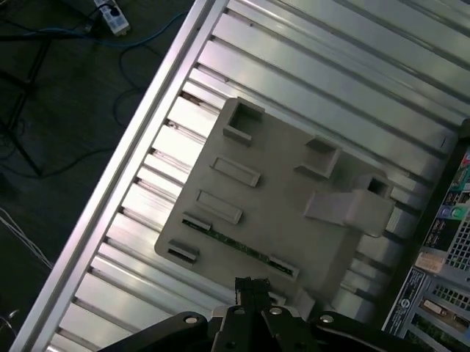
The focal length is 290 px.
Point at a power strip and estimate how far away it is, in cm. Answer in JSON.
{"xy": [118, 23], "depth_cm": 117.2}
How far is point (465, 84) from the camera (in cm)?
36.3
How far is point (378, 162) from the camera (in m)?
0.36
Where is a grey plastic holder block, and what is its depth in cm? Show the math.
Location: (222, 164)
Edges: (213, 160), (257, 180)
Size in the image = √((257 - 213)² + (180 - 160)²) = 48 px
Actual size ≈ 5.6 cm
Depth = focal length · actual size / size in the image = 290 · 5.6 / 48 = 33.8 cm
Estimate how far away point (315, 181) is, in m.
0.35
